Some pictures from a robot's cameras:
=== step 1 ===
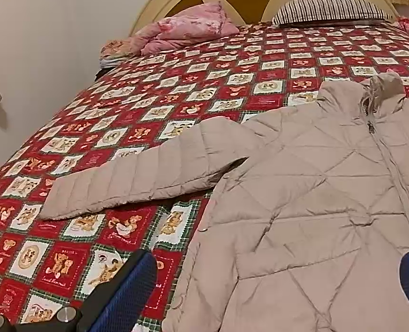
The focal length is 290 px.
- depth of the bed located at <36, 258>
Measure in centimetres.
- 40.4 centimetres
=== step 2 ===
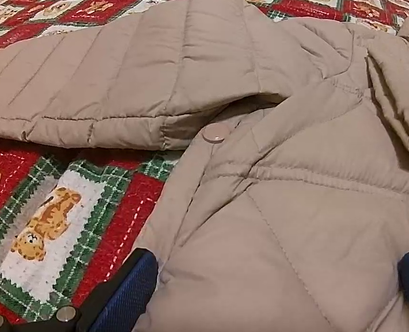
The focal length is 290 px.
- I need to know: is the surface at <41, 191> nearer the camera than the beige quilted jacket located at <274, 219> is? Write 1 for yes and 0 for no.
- 0
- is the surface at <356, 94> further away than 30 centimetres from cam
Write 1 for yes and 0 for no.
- 0
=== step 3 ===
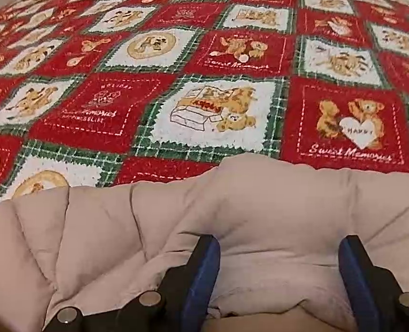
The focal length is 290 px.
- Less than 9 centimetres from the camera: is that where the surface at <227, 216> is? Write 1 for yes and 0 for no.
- 0
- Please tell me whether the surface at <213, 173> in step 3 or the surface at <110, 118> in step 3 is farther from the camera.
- The surface at <110, 118> in step 3
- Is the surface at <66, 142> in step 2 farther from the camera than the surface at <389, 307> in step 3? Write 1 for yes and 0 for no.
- 1
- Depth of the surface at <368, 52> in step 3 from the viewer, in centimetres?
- 25.7 centimetres
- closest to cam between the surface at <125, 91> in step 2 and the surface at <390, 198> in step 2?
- The surface at <390, 198> in step 2
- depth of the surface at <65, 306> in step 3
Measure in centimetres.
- 10.0 centimetres
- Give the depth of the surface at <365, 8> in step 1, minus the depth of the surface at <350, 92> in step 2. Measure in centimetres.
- 104.2 centimetres
